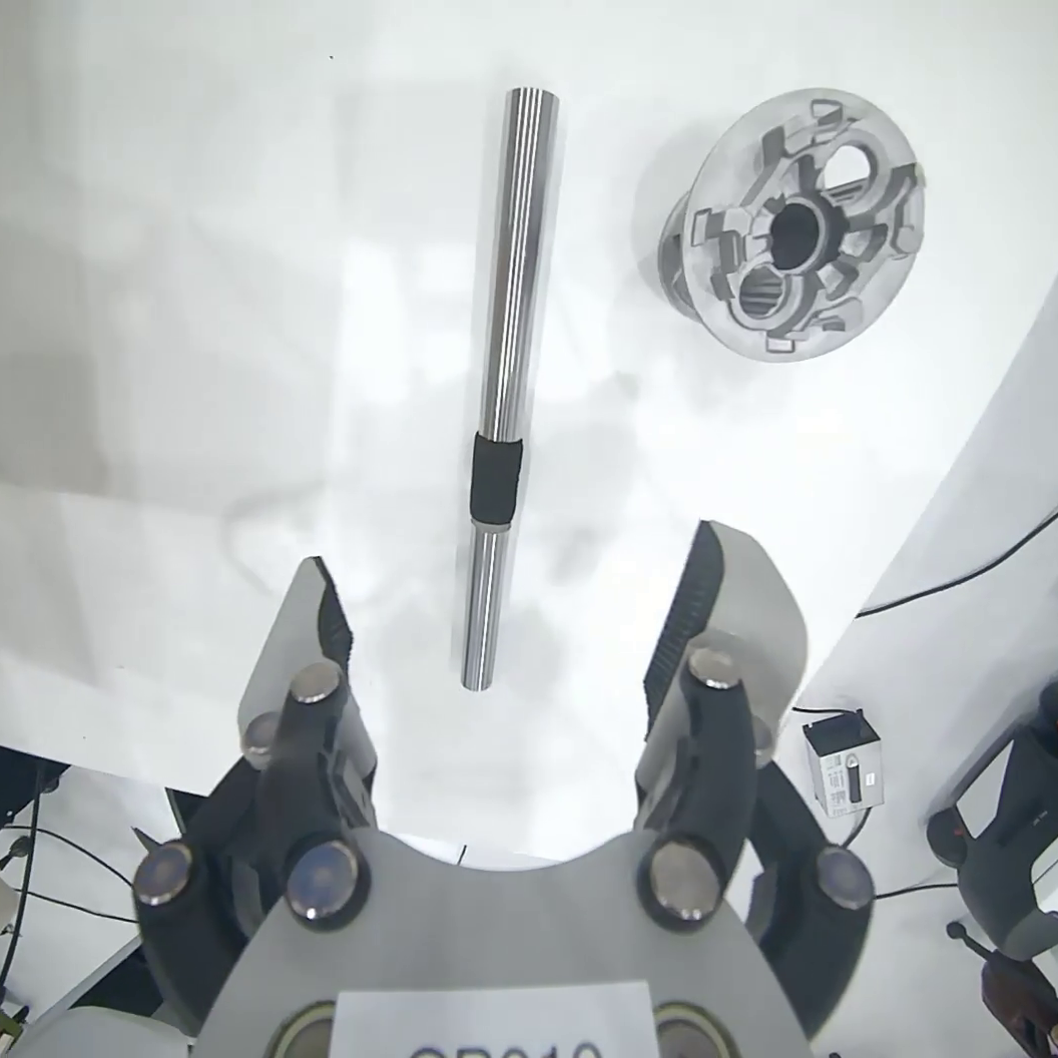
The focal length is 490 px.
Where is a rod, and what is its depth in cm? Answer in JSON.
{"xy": [505, 391], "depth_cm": 17.4}
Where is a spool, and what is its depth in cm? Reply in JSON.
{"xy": [795, 262], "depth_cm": 11.5}
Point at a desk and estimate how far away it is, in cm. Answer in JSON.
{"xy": [149, 249], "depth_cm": 16.6}
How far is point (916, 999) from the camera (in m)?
1.486
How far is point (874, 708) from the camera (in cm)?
96.8
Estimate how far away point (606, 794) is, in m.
0.285
